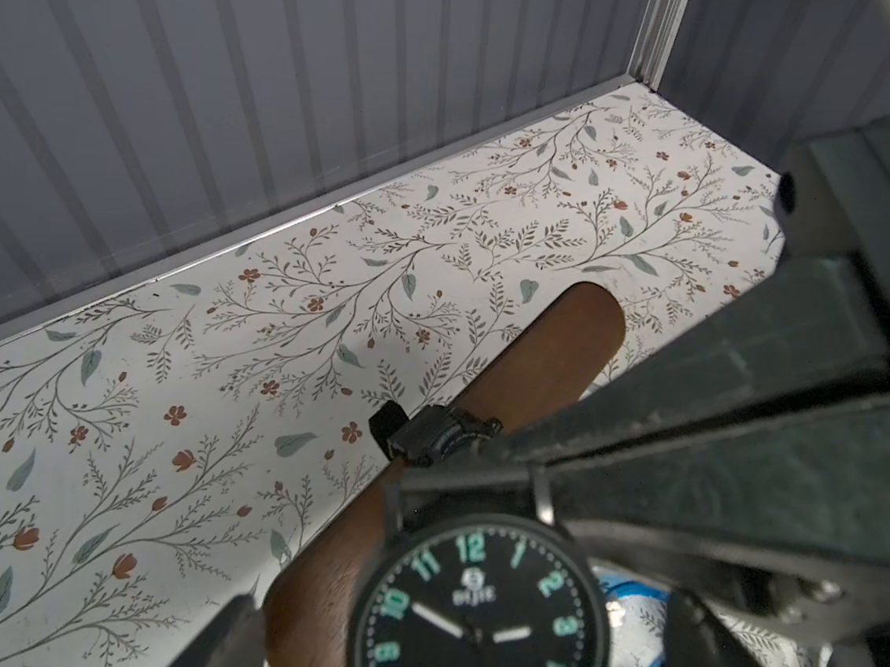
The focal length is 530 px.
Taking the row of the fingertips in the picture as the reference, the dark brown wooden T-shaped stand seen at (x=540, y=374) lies above it.
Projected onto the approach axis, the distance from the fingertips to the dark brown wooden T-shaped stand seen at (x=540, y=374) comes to 178 millimeters.
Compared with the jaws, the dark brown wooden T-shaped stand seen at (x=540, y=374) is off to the right.
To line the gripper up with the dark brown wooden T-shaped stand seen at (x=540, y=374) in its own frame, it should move 47 millimeters to the right and 65 millimeters down.
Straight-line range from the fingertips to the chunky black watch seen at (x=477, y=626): 21 millimeters.
